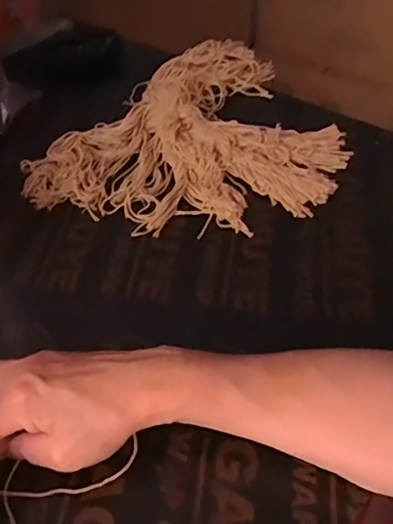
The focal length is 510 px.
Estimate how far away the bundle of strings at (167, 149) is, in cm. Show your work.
Edges: (21, 162), (348, 162)
Real size ~ 35.2 cm
Size in the image = 348 - 21 = 327 px
Distance from the camera = focal length * real size / size in the image = 510 * 35.2 / 327 = 54.9 cm
